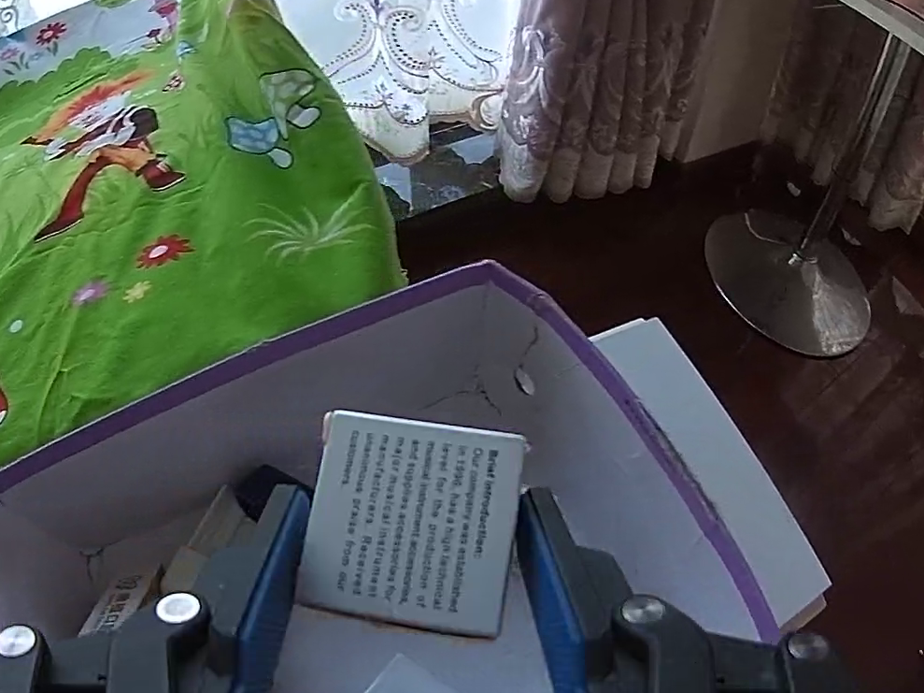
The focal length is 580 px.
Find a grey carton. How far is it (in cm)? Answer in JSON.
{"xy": [411, 521], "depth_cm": 10.5}
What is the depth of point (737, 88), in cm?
106.6
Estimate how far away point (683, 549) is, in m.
0.22
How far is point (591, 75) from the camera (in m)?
0.86
